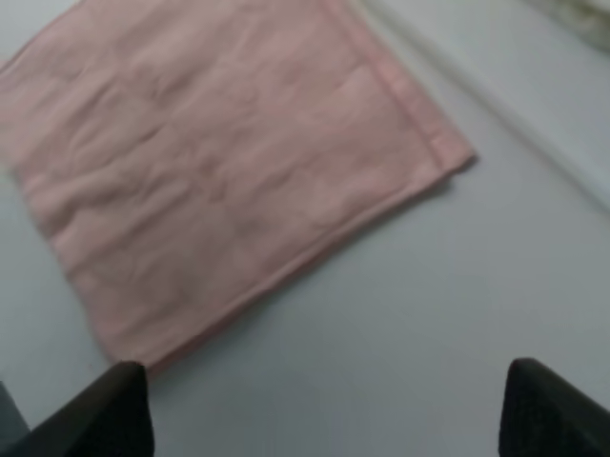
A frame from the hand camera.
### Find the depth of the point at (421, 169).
30.2 centimeters

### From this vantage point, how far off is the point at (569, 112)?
28.1 centimeters

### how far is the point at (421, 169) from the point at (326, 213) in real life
5.6 centimeters

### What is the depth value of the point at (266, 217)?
32.8 centimeters

